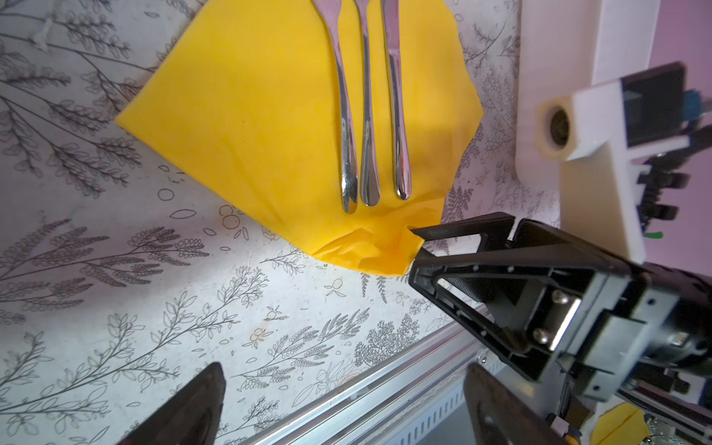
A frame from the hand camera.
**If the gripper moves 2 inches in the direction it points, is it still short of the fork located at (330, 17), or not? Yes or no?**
yes

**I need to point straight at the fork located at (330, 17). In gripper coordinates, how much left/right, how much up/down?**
left by 0.3 inches and up by 5.0 inches

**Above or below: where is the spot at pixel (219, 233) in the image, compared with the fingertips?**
above

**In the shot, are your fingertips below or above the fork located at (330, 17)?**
below

